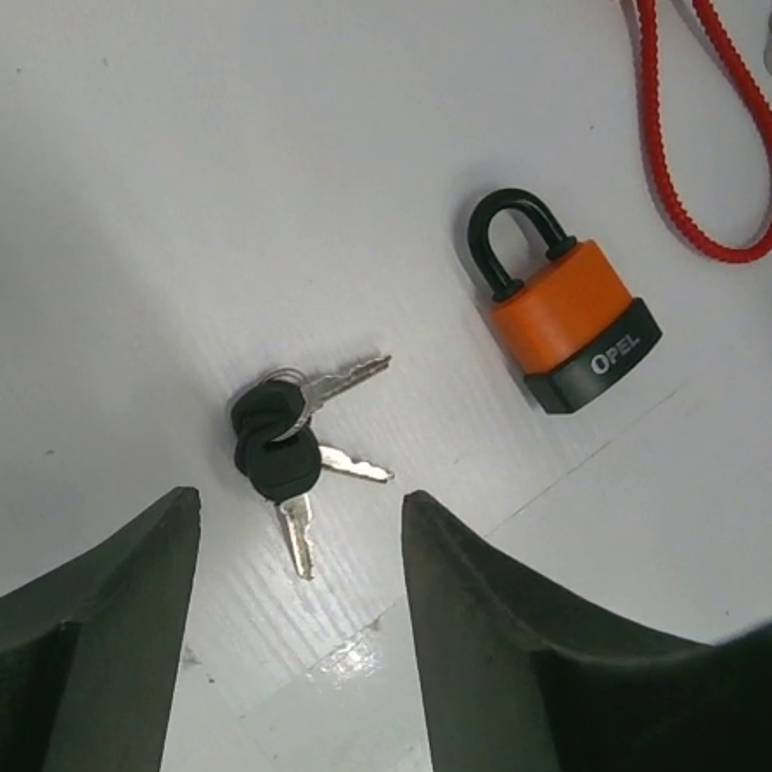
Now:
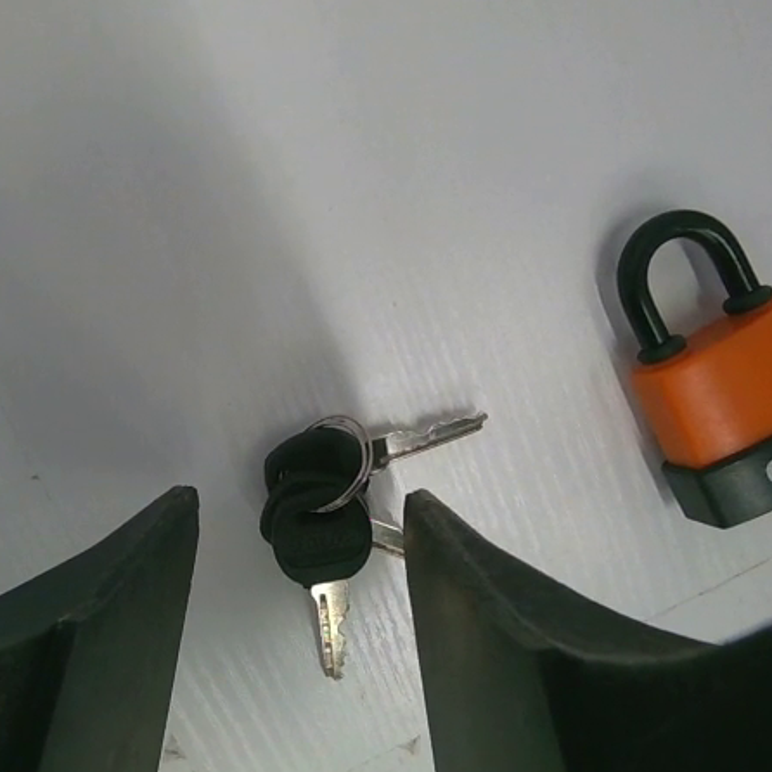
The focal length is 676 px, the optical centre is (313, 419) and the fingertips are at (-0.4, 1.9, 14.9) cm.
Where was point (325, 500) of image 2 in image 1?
[281, 431]
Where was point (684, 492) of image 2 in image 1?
[541, 393]
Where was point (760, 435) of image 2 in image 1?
[584, 341]
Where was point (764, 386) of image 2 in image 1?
[581, 307]
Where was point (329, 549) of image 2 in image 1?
[290, 469]
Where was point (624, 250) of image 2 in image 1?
[469, 222]
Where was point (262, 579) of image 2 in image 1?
[240, 497]
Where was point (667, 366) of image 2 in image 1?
[513, 301]
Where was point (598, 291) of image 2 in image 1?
[456, 255]
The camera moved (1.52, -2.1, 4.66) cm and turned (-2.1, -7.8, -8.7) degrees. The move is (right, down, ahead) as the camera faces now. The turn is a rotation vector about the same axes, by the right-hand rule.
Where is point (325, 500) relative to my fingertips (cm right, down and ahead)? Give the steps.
Same point in image 1: (281, 431)
Lens distortion: small
Corrected for the turn = (281, 431) rotated by (2.1, 7.8, 8.7) degrees = (373, 408)
Disparity in y = 408 - 500 = -92 px
Pixels from centre = 408 - 419 = -11 px
Depth = (focal length * move down - pixels from centre * move ahead) / disparity = (676 * (-2.1) - (-11) * 4.66) / (-92) = (-1419.6 - (-51.26)) / (-92) = -1368.34 / (-92) = 14.9 cm
Right of the camera = (x - centre x) * depth / focal length = (325 - 313) * 14.9 / 676 = 0.3 cm
Down from the camera = (y - centre y) * depth / focal length = (500 - 419) * 14.9 / 676 = 1.8 cm
Offset = (right, down, depth) - fingertips = (0.3, 1.8, 14.9) - (-0.4, 1.9, 14.9) = (0.7, -0.1, 0.0) cm
Between the fingers? yes
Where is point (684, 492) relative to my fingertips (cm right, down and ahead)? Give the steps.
Same point in image 1: (541, 393)
Lens distortion: small
Corrected for the turn = (541, 393) rotated by (2.1, 7.8, 8.7) degrees = (653, 410)
Disparity in y = 410 - 492 = -82 px
Pixels from centre = 410 - 419 = -9 px
Depth = (focal length * move down - pixels from centre * move ahead) / disparity = (676 * (-2.1) - (-9) * 4.66) / (-82) = (-1419.6 - (-41.94)) / (-82) = -1377.66 / (-82) = 16.8 cm
Right of the camera = (x - centre x) * depth / focal length = (684 - 313) * 16.8 / 676 = 9.2 cm
Down from the camera = (y - centre y) * depth / focal length = (492 - 419) * 16.8 / 676 = 1.8 cm
Offset = (right, down, depth) - fingertips = (9.2, 1.8, 16.8) - (-0.4, 1.9, 14.9) = (9.6, -0.1, 1.9) cm
Between the fingers? no
